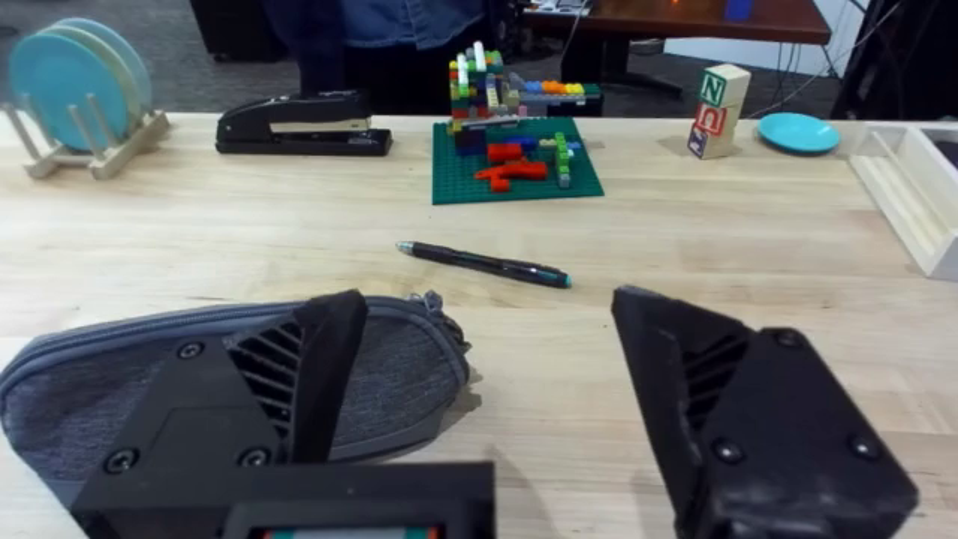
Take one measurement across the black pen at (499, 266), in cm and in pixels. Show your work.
Physical span ≈ 14.4 cm
Edges: (397, 246), (571, 281)
Span in pixels = √((571 - 397)² + (281 - 246)²) = 177 px
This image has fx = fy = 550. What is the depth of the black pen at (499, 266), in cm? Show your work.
Distance from the camera = focal length × physical span / span in pixels = 550 × 14.4 / 177 = 44.7 cm
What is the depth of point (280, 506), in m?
0.10
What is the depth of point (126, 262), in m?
0.45
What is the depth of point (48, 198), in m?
0.52
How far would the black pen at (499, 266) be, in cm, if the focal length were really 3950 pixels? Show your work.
Distance from the camera = focal length × physical span / span in pixels = 3950 × 14.4 / 177 = 321.4 cm
